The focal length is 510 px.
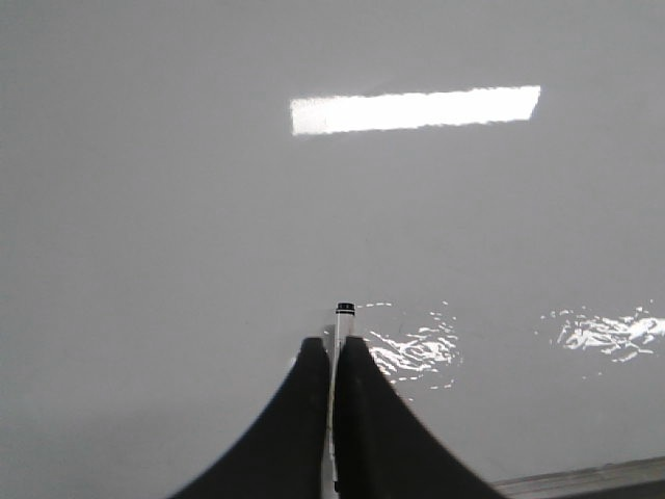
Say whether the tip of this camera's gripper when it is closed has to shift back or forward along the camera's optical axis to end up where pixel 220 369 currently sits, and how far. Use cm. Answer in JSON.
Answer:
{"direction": "forward", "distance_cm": 29.0}

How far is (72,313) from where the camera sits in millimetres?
401

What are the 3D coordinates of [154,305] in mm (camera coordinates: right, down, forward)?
(-143, 61, 411)

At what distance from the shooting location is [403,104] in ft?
1.595

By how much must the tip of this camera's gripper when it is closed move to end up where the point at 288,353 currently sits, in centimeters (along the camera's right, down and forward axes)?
(-3.6, 6.9, 30.0)

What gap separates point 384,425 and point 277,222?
370 mm

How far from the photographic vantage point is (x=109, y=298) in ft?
1.336

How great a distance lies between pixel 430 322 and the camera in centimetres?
44.0

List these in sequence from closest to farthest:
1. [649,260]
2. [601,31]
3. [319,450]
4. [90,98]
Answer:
[319,450], [90,98], [649,260], [601,31]

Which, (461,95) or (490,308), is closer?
(490,308)

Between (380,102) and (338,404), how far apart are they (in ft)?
1.360

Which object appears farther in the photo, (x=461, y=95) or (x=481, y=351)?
(x=461, y=95)

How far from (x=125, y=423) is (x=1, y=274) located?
5.88 inches

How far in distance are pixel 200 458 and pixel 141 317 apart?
0.382 ft

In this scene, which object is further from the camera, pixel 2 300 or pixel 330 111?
pixel 330 111

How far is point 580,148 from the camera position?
0.501 m

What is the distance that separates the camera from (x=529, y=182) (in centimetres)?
48.4

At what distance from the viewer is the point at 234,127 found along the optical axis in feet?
1.503

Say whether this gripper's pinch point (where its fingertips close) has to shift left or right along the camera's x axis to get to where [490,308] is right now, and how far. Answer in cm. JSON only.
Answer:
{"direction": "right", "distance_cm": 13.9}

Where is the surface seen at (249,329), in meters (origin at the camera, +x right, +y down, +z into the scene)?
(-0.068, 0.082, 0.418)

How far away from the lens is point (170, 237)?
16.78 inches

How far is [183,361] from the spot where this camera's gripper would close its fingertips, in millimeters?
319

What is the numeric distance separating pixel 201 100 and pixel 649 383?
1.528 feet

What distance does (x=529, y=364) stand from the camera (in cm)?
44.2

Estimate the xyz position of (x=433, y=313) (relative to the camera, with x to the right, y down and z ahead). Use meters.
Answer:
(0.087, 0.073, 0.442)

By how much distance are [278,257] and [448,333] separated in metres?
0.159

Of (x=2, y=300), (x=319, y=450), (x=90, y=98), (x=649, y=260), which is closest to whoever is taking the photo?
(x=319, y=450)
